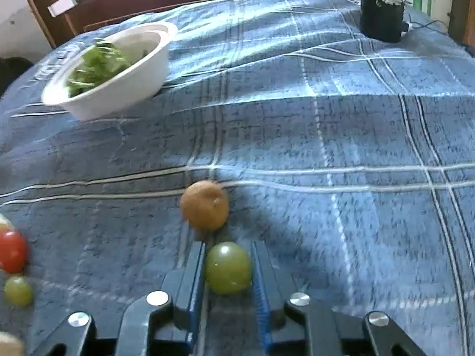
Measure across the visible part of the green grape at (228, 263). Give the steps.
Physical size ≈ 2.3 cm
Endpoints: (228, 242), (228, 294)
Apparent size = 294 − 242 = 52 px
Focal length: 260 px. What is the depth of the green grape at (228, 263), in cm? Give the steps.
Depth = focal length × physical size / apparent size = 260 × 2.3 / 52 = 11.5 cm
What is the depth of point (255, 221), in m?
0.135
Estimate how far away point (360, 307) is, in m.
0.095
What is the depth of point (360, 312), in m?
0.094
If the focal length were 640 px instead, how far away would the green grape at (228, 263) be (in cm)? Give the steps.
Depth = focal length × physical size / apparent size = 640 × 2.3 / 52 = 28.3 cm
